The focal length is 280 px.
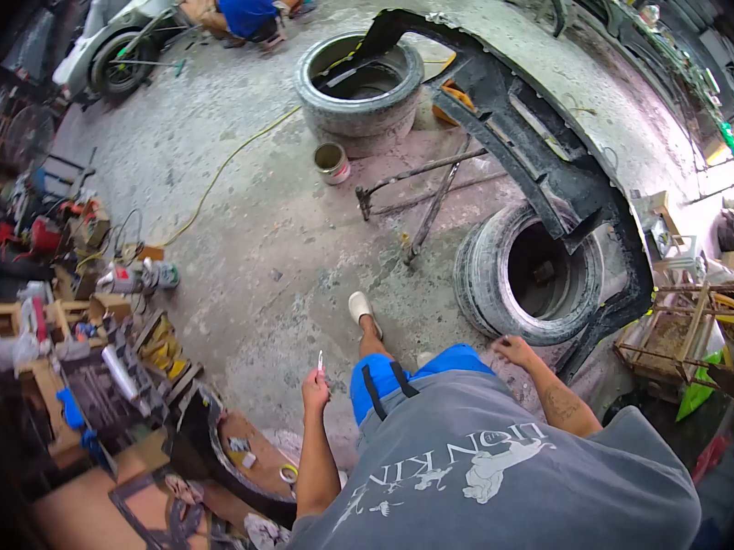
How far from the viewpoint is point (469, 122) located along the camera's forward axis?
924 mm

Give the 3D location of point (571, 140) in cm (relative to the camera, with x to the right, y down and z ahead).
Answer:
(76.9, -51.4, 76.4)

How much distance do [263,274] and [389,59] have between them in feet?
4.496

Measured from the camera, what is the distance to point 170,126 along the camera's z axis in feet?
5.038

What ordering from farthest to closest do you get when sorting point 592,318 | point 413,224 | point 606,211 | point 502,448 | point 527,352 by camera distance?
point 413,224 → point 592,318 → point 606,211 → point 527,352 → point 502,448

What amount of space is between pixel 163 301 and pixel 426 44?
2560 millimetres

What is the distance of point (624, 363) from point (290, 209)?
226.4 cm

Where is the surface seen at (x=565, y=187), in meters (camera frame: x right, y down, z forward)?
(0.758, -0.340, 0.849)

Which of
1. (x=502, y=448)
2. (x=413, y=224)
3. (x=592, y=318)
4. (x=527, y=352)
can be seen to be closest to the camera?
(x=502, y=448)

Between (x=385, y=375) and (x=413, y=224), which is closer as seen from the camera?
(x=385, y=375)

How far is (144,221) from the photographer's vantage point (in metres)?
1.562

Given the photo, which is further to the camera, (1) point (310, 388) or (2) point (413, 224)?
(2) point (413, 224)

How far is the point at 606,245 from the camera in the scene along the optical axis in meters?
1.350

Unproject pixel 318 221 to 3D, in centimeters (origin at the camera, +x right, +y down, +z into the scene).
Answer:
(-25.4, -27.6, 143.9)

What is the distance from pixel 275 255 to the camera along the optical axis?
146.1 cm

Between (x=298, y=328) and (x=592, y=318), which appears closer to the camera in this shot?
(x=592, y=318)

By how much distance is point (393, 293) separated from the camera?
4.622 feet

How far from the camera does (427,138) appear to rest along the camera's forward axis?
56.80 inches

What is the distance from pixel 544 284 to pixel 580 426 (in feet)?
4.197

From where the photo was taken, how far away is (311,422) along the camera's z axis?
0.543m

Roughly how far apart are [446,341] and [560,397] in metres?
1.017

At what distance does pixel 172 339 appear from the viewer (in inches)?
57.95

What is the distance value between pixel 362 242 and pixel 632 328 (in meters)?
1.906
